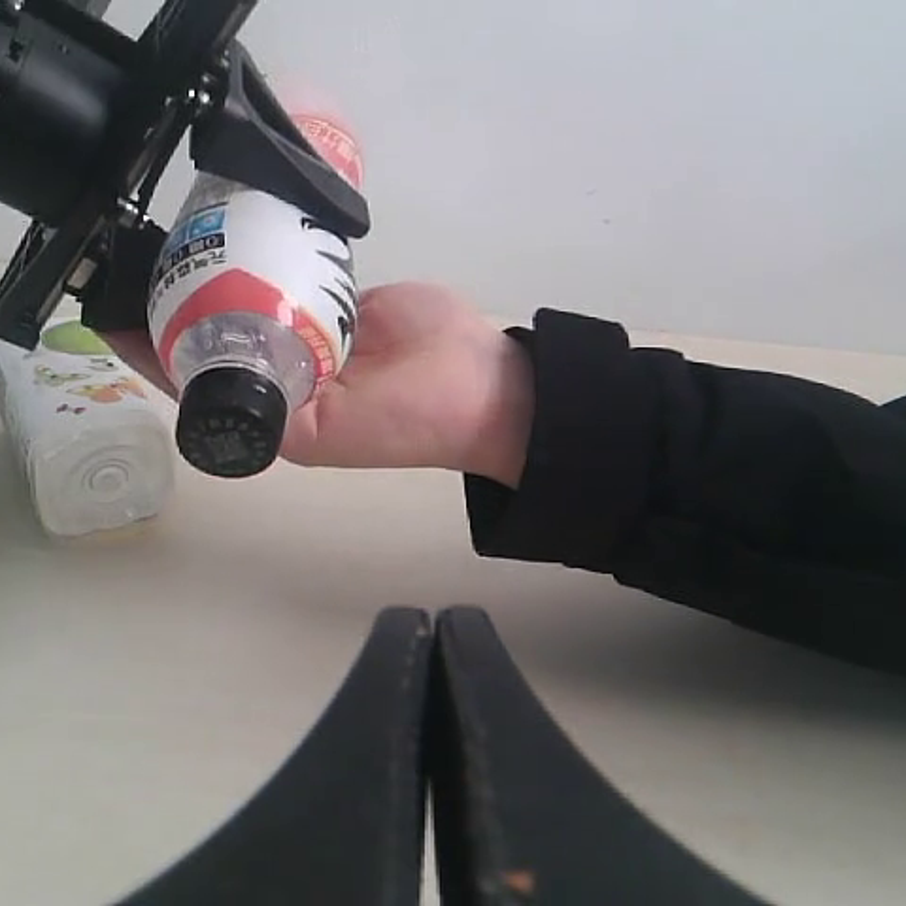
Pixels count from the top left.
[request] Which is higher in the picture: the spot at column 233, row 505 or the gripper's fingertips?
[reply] the spot at column 233, row 505
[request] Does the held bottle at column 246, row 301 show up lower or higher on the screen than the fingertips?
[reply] higher
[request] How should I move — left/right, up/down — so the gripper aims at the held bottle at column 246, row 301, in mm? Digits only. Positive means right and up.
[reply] [-46, 14]
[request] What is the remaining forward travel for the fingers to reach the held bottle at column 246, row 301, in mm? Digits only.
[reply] 142
